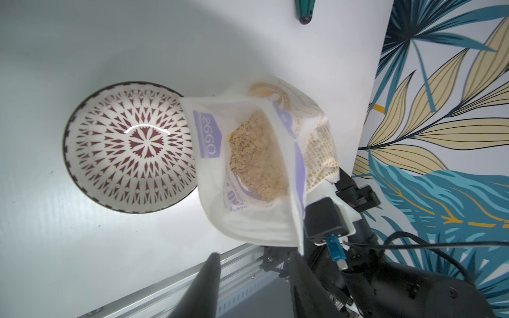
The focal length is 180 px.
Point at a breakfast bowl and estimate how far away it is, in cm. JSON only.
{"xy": [129, 145], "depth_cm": 18.9}
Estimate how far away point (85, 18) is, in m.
0.157
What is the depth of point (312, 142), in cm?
16.0
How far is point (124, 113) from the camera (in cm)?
17.4
